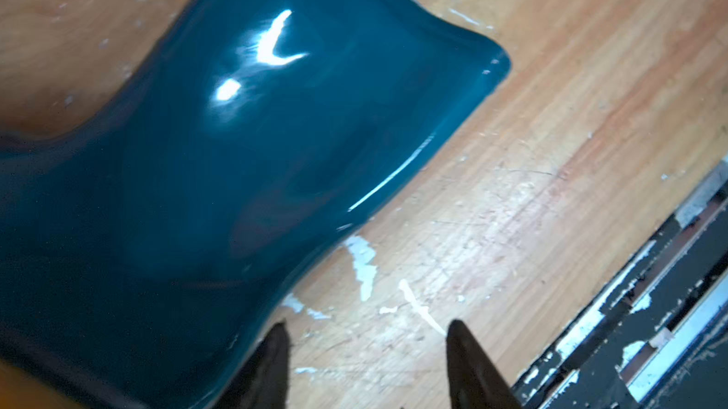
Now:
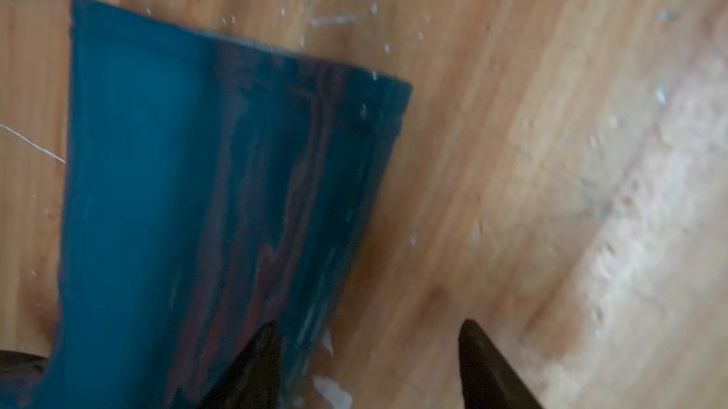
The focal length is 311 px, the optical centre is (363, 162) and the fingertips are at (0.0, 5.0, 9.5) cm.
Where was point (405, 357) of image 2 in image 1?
[429, 229]
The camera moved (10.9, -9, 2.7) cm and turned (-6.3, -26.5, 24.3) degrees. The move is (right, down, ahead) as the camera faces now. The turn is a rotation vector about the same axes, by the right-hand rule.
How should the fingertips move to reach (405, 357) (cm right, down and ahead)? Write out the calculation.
In image 1: (429, 229)
Lens distortion: small
Without the rotation = (429, 229) rotated by (6.3, 26.5, -24.3) degrees = (625, 130)
Parallax in y = 130 - 357 = -227 px
Pixels from centre = 130 - 162 = -32 px
Depth = (focal length * move down - pixels from centre * move ahead) / parallax = (311 * (-9) - (-32) * 2.7) / (-227) = (-2799 - (-86.4)) / (-227) = -2712.6 / (-227) = 11.9 cm
Right of the camera ~ 1.6 cm
Down from the camera ~ 7.0 cm
Offset = (right, down, depth) - fingertips = (1.6, 7.0, 11.9) - (0.0, 5.0, 9.5) = (1.6, 2.0, 2.4) cm
If I closed now, would that point be between the fingertips? no
